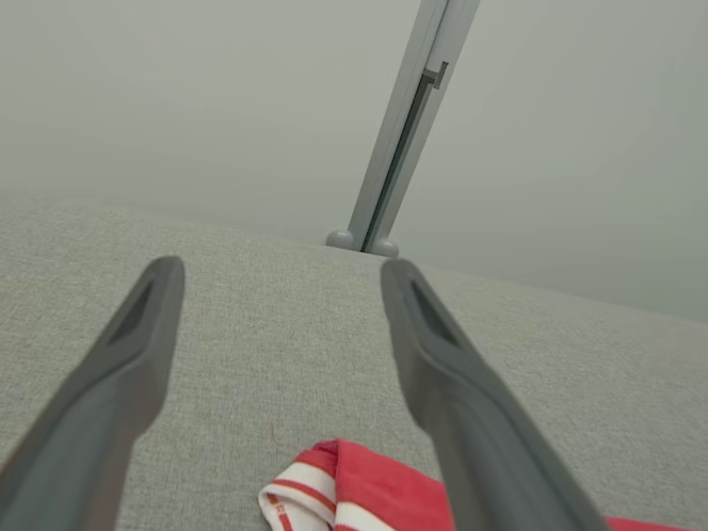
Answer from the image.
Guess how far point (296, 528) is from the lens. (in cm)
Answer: 21 centimeters from the camera.
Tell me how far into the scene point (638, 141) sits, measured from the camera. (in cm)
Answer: Looks like 75 centimeters.
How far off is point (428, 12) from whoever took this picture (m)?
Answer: I'd estimate 0.64 meters.
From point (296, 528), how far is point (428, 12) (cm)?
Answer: roughly 61 centimeters
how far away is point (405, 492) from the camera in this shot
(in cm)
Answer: Maybe 23 centimeters.
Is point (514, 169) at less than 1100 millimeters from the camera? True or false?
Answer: True.
